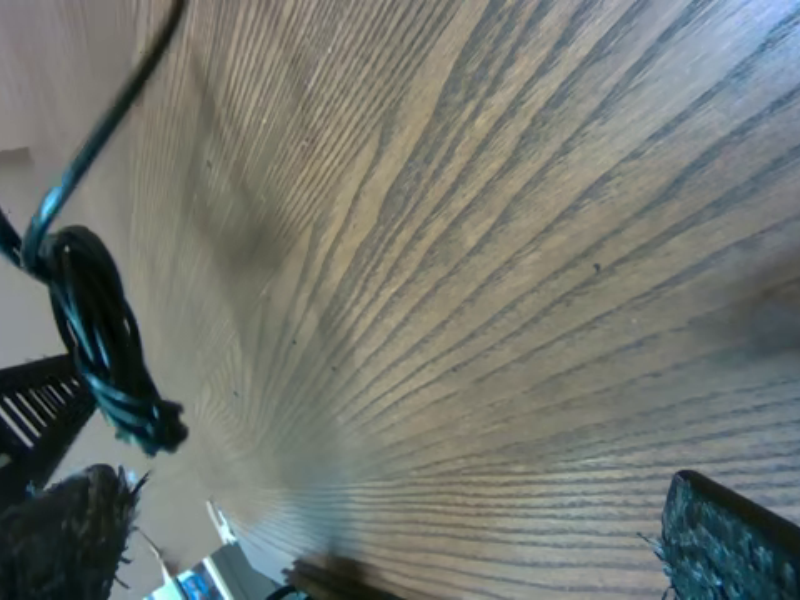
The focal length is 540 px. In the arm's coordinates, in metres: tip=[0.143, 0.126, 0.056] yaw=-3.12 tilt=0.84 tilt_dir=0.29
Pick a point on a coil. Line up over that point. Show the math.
Coil: at (100, 342)
Spot straight below the gripper: (612, 327)
Gap right in the picture ≈ -0.153 m
Gap up in the picture ≈ -0.053 m
Picture right, in the arm's axes = (cos(yaw), sin(yaw)) = (cos(-3.12), sin(-3.12)) = (-1.000, -0.022)
Picture up, in the arm's axes = (-sin(yaw), cos(yaw)) = (0.022, -1.000)
Move = gap right * picture right + gap up * picture up = -0.153 * (-1.000, -0.022) + (-0.053) * (0.022, -1.000) = (0.152, 0.056) m
New position = tip + move = (0.143, 0.126) + (0.152, 0.056) = (0.295, 0.182) m
Length of the move = sqrt(0.152^2 + 0.056^2) = 0.162 m
Lined up already (within 0.02 m)? 0.162 >= 0.02, so no
